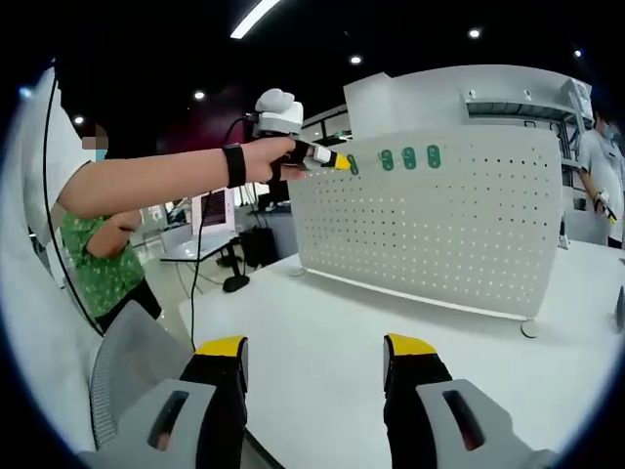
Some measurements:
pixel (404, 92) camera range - 208 cm.
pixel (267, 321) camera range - 44 cm.
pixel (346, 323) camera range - 40 cm.
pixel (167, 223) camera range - 421 cm.
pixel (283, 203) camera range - 306 cm.
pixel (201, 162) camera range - 22 cm.
